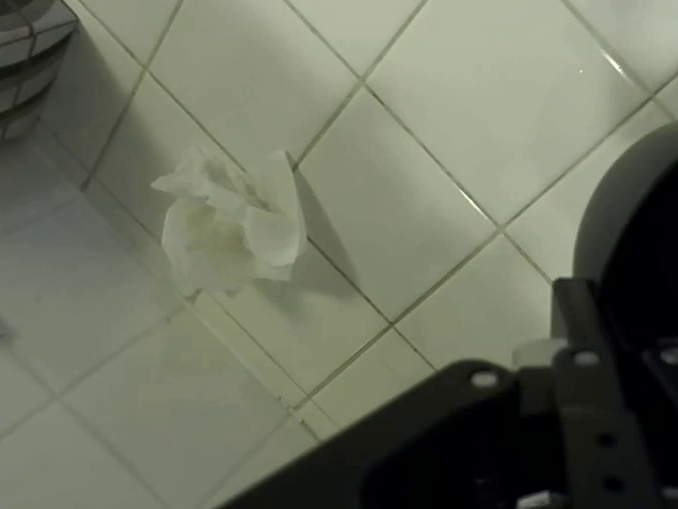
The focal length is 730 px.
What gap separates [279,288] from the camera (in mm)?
513

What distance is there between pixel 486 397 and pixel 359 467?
0.024 meters

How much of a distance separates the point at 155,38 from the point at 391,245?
7.53 inches

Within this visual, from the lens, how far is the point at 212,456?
529 millimetres

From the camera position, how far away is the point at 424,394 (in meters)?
0.116

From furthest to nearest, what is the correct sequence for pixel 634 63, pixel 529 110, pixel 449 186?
pixel 449 186 > pixel 529 110 > pixel 634 63

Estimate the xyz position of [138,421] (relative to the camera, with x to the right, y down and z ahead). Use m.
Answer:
(-0.128, 0.109, 0.515)

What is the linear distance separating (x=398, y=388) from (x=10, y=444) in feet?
0.756

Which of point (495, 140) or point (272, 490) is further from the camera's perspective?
point (495, 140)

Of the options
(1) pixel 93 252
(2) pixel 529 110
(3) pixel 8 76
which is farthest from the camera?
(1) pixel 93 252

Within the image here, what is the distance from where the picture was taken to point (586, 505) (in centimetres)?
8.1

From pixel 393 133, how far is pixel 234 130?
11.2 centimetres

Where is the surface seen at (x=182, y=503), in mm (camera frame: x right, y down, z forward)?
(-98, 161, 504)

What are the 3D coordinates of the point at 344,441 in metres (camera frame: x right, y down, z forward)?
(0.001, 0.027, 0.107)

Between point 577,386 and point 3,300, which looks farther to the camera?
point 3,300

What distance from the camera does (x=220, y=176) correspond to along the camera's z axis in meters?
0.481

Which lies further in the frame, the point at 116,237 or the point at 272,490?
the point at 116,237

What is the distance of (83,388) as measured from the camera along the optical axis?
1.662 feet

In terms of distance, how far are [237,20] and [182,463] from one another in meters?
0.288

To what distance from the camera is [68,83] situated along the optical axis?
0.527 metres

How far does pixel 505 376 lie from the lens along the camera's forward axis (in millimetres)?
120

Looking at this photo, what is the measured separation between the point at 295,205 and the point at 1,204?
21.6 cm

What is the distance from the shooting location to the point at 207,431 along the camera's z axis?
536 millimetres
